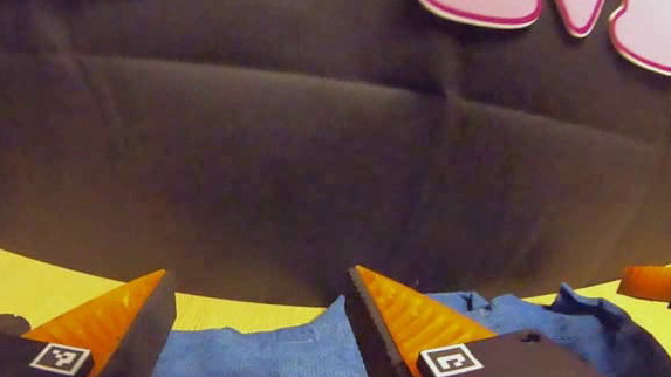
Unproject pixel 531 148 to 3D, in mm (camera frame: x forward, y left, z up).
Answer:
(297, -174, 34)

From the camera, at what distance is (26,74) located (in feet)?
0.719

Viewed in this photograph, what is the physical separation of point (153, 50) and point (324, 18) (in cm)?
12.7

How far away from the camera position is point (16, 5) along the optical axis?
0.607 ft

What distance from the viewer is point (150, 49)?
229mm

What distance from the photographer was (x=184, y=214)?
30.2cm

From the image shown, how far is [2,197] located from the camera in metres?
0.276

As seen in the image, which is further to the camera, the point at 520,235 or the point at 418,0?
the point at 520,235

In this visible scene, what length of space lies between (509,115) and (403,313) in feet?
0.771

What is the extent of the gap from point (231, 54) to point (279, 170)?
0.355ft

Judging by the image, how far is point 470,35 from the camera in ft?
0.822

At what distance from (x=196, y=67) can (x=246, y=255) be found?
0.629ft

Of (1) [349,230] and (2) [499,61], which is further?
(1) [349,230]

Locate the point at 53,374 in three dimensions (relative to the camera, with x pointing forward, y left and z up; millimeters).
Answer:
(57, 59, -51)

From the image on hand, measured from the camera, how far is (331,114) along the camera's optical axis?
0.272 meters

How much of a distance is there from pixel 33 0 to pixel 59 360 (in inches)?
11.95

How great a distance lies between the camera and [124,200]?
28.8 cm

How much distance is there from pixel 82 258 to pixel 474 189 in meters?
0.391

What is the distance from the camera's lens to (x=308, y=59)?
0.248 m

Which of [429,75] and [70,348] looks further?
[429,75]

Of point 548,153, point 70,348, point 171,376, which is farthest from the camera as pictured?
point 548,153

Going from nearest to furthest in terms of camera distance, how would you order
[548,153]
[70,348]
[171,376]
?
[70,348] → [171,376] → [548,153]

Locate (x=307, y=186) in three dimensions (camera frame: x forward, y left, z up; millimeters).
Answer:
(301, 22, 1)
